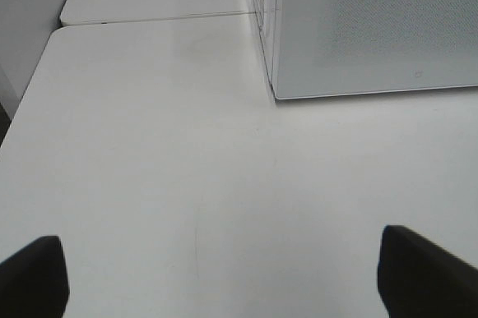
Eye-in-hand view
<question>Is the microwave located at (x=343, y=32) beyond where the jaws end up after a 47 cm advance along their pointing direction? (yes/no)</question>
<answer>no</answer>
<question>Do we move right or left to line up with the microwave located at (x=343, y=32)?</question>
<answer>right</answer>
